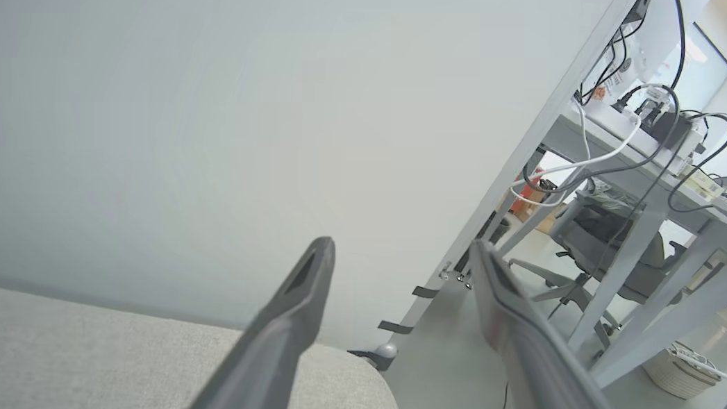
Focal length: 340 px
**How far away does the spot at pixel [125, 12] sit from the point where this was shot? Reply in plain English.**
The depth is 0.348 meters.

**How far away does the spot at pixel [412, 304] sit from the point where this was shot? Reply in plain English.**
The depth is 0.570 meters.

**How far away does the spot at pixel [10, 47] sit from the point where this was shot? Reply in plain English.**
The depth is 0.348 meters.

**How far away does the spot at pixel [252, 276] sit from the point where this was shot? Reply in plain English.**
The depth is 0.500 meters.

**How far away does the spot at pixel [238, 87] sit from the point where this was shot? Reply in plain English.**
The depth is 0.390 meters.

**How far away does the spot at pixel [7, 182] sit from the point where this was shot? Reply in plain English.**
The depth is 0.405 meters.

**Tell me the distance from the viewpoint to the spot at pixel [56, 159]. Reply in plain English.**
Around 0.400 meters.

